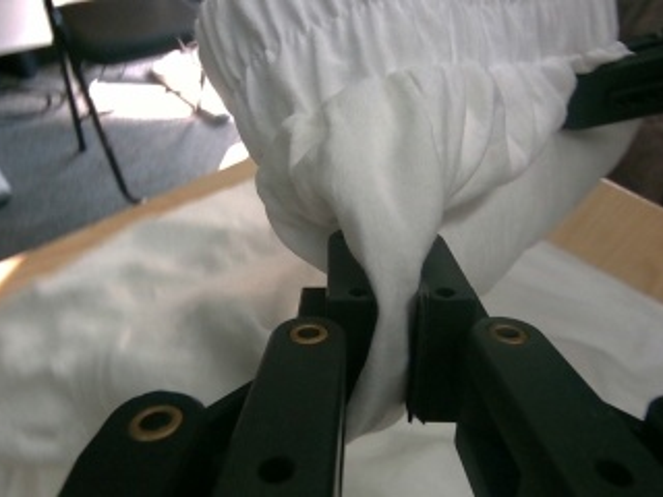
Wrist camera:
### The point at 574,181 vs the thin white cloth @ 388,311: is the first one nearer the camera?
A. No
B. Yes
A.

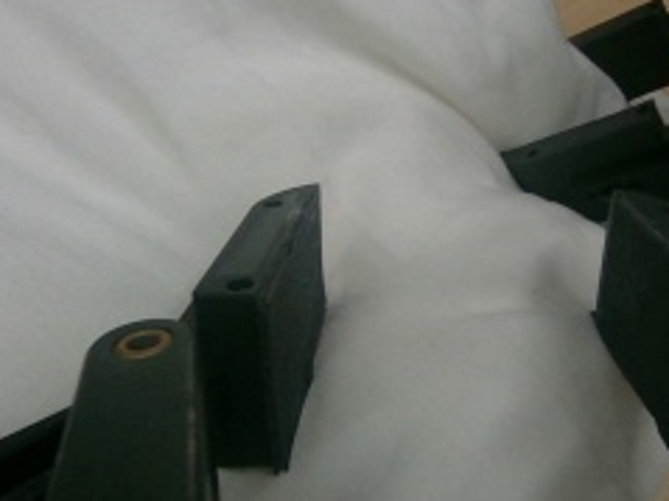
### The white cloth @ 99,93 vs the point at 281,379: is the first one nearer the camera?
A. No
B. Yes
A.

